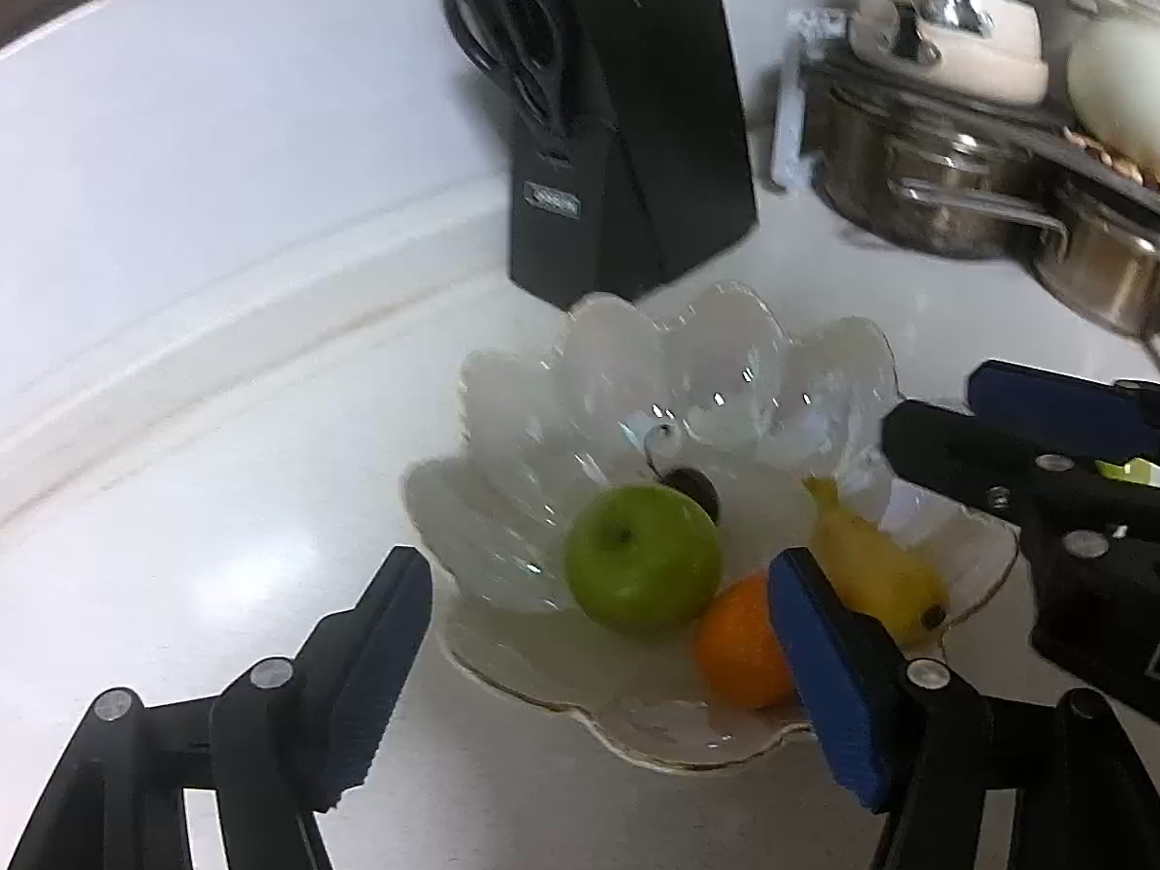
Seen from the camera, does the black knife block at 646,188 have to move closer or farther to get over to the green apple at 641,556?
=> closer
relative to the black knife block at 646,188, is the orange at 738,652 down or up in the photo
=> down
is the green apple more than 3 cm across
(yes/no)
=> yes
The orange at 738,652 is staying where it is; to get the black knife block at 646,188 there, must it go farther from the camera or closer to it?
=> closer
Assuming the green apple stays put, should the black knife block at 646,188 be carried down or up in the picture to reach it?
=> down
